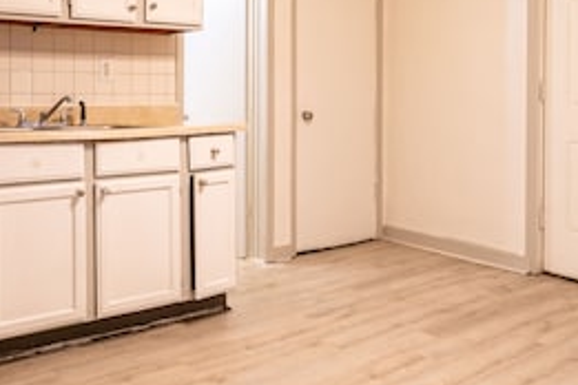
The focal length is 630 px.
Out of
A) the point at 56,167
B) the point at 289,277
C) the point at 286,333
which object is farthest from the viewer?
the point at 289,277

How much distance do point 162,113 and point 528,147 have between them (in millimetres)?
2128

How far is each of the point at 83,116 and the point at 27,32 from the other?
1.62 ft

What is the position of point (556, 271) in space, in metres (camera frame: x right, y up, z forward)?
(1.47, -0.41, 4.03)

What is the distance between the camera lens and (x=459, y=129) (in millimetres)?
4289

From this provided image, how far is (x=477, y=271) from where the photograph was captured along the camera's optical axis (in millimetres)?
4091

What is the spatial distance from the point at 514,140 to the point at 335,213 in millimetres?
1174

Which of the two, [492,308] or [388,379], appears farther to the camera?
[492,308]

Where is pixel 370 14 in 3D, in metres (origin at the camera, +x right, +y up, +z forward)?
(0.54, 1.25, 4.43)

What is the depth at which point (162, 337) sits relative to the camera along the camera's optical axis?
2.83 meters

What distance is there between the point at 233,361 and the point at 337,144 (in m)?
2.06

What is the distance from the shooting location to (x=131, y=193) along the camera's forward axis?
269cm

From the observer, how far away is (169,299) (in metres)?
2.89

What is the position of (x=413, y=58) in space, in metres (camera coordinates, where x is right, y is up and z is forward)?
(0.82, 0.94, 4.47)

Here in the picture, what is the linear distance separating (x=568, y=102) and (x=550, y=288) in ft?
3.36

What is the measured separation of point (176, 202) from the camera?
2.87 meters

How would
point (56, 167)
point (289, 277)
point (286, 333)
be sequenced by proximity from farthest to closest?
point (289, 277) > point (286, 333) > point (56, 167)

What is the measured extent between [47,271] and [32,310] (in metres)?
0.16

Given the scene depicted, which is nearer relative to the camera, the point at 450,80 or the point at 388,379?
the point at 388,379

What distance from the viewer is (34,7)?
2.55 meters

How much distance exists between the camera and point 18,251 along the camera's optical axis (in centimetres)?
237

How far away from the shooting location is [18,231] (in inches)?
92.9

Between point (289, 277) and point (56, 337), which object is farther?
point (289, 277)
